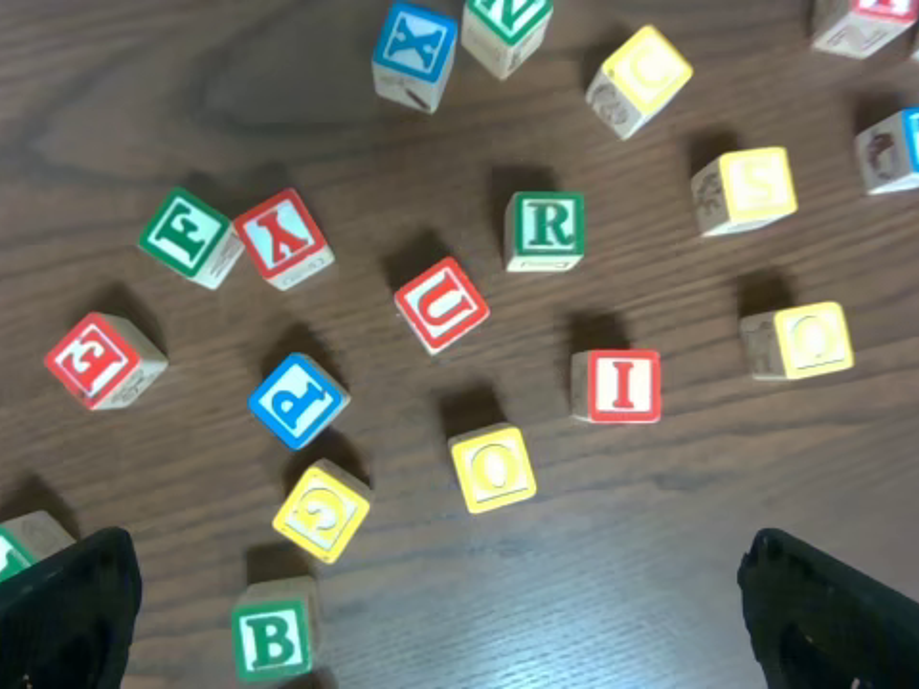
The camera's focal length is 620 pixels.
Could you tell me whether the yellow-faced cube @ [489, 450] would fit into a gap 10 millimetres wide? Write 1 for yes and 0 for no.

0

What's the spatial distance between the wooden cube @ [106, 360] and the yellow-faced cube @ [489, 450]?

163 millimetres

